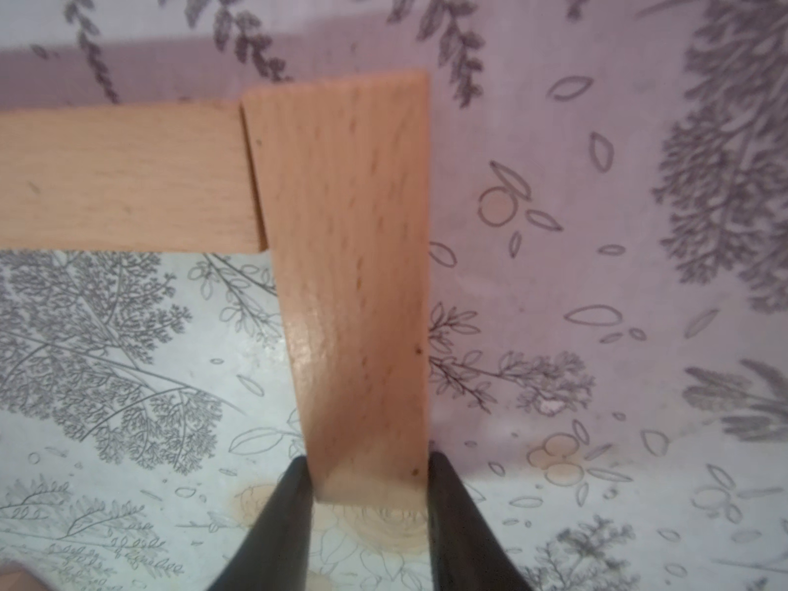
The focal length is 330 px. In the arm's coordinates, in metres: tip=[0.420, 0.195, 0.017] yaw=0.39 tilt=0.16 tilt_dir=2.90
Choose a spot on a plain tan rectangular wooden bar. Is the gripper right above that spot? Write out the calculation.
Plain tan rectangular wooden bar: pixel (130, 177)
Going straight down, the gripper lands at: (368, 479)
Gap right in the image ≈ -0.043 m
Gap up in the image ≈ 0.078 m
Image right, in the arm's axes = (cos(yaw), sin(yaw)) = (cos(0.39), sin(0.39)) = (0.925, 0.380)
Image up, in the arm's axes = (-sin(yaw), cos(yaw)) = (-0.380, 0.925)
Move = gap right × image right + gap up × image up = -0.043 × (0.925, 0.380) + 0.078 × (-0.380, 0.925) = (-0.069, 0.056) m
New position = tip + move = (0.420, 0.195) + (-0.069, 0.056) = (0.351, 0.251) m
Length of the move = √((-0.069)² + 0.056²) = 0.089 m
Lined up (within 0.02 m)? 0.089 ≥ 0.02, so no
